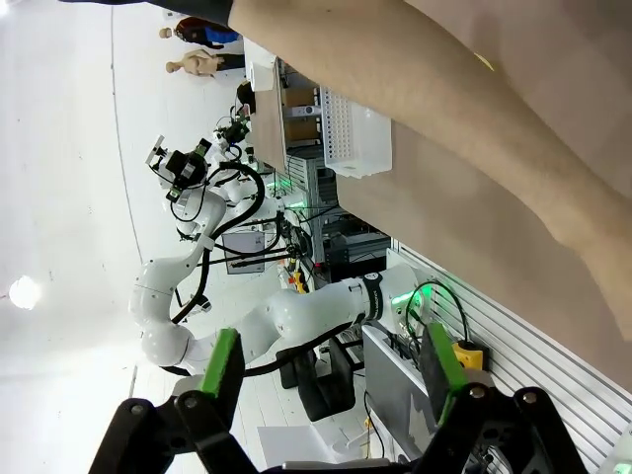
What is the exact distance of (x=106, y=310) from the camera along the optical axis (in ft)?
11.62

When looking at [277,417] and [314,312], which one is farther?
[277,417]

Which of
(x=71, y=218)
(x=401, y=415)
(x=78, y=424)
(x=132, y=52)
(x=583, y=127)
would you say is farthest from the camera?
(x=71, y=218)

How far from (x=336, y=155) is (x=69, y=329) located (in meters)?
3.96

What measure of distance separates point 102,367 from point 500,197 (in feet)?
11.33

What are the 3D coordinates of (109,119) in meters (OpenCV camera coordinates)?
(-2.101, -1.240, 3.051)

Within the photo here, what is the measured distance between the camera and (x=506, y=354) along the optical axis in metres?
0.63

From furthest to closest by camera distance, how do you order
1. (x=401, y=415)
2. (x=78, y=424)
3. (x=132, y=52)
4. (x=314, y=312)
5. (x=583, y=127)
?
(x=132, y=52)
(x=78, y=424)
(x=401, y=415)
(x=314, y=312)
(x=583, y=127)

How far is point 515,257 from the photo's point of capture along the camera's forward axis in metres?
0.42

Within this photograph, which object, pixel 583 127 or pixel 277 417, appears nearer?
pixel 583 127

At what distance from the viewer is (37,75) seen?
8.557 ft

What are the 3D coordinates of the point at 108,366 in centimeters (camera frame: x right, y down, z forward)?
(-193.7, 114.7, 279.4)

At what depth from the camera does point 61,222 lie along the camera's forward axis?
3.14m

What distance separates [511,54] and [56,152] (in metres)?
3.97

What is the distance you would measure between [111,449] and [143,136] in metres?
3.75

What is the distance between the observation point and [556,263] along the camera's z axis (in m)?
0.35

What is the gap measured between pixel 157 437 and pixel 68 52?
4.13 metres

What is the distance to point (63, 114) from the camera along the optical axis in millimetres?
2855

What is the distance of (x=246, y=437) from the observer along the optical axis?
2.22 m

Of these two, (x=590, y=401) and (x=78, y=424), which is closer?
(x=590, y=401)

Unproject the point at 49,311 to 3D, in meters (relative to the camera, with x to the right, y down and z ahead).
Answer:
(-3.104, 0.796, 3.292)

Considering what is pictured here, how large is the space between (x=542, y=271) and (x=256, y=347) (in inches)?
24.93

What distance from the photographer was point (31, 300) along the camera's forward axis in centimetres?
318.1
